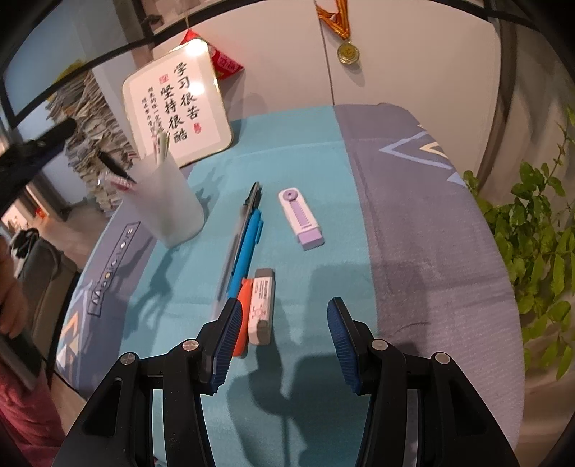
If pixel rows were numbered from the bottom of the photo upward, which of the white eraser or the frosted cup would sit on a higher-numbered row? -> the frosted cup
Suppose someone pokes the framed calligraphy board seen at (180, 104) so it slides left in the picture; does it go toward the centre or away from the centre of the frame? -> away from the centre
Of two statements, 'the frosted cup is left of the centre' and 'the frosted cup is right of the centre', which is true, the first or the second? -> the first
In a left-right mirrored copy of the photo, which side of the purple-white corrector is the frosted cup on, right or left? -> right
